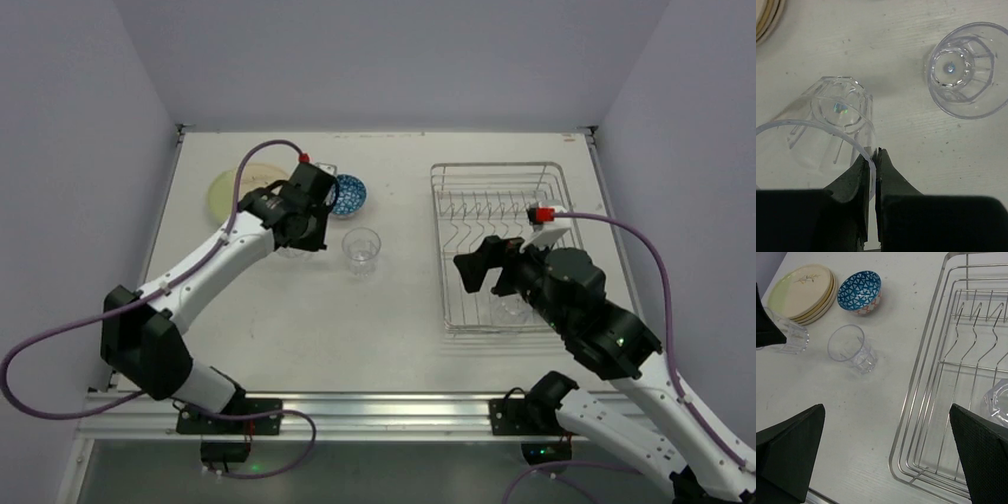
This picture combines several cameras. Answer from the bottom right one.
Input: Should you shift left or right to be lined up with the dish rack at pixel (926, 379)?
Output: Right.
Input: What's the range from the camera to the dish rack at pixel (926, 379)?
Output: About 426 mm.
